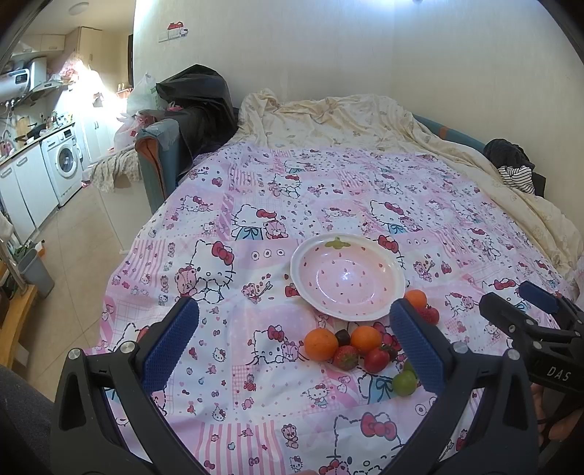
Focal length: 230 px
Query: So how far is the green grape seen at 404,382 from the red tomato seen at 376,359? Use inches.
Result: The distance is about 1.9 inches.
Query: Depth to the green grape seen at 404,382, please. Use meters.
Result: I'd estimate 0.199 meters.
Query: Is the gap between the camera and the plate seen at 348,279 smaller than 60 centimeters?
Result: yep
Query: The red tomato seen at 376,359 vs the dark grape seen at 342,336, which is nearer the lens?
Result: The red tomato sits closer.
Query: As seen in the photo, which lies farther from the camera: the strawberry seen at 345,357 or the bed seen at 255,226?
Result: That's the bed.
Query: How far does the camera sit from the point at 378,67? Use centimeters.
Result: I'd say 135.7 centimeters.
